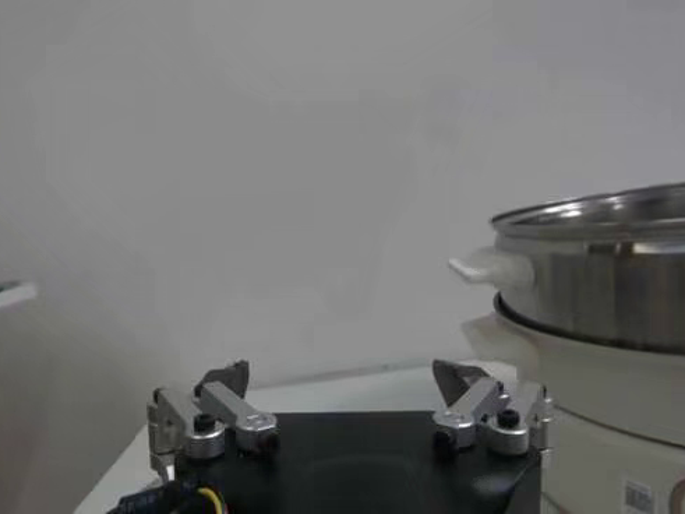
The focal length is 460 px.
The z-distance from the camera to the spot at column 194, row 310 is 67.4 cm.
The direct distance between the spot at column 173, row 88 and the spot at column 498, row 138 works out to 46.0 cm.
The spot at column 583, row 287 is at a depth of 29.1 cm.
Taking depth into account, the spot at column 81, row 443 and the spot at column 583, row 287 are 75.0 cm apart.
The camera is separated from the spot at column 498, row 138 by 64.7 cm.
